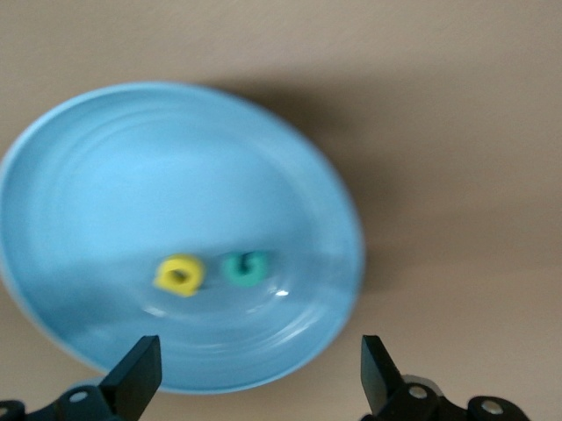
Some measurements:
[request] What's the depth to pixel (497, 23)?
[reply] 158 millimeters.
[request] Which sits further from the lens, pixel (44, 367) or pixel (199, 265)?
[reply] Pixel (44, 367).
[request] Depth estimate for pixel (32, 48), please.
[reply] 162 millimeters.
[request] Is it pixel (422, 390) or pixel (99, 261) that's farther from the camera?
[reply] Pixel (99, 261).
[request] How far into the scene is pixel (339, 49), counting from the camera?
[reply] 163 millimeters.
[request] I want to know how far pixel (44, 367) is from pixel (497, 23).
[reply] 356 millimeters.
